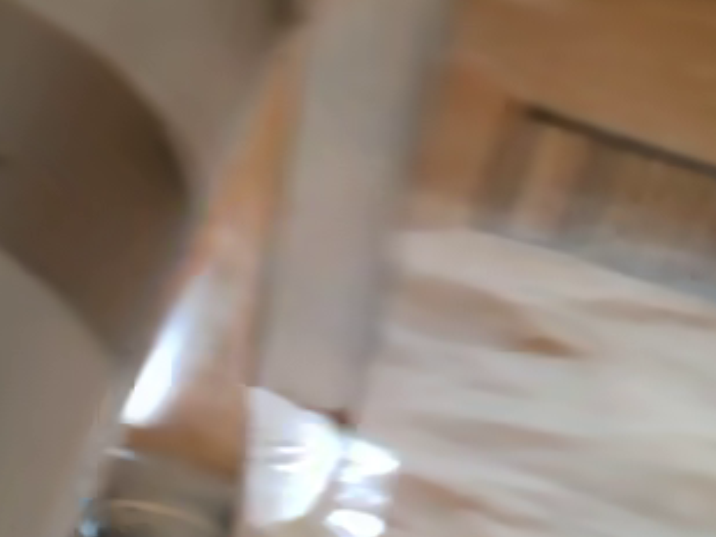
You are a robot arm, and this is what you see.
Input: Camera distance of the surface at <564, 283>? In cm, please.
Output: The depth is 29.4 centimetres.
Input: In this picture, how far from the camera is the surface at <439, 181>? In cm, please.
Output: The camera is 27.2 centimetres from the surface at <439, 181>.
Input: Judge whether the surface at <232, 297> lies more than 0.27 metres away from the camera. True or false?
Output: true
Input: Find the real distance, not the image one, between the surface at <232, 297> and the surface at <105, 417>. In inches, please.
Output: About 12.3 inches.
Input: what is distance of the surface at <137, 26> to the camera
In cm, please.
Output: Close to 23.3 centimetres.
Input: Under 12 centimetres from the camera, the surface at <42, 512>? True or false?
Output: false
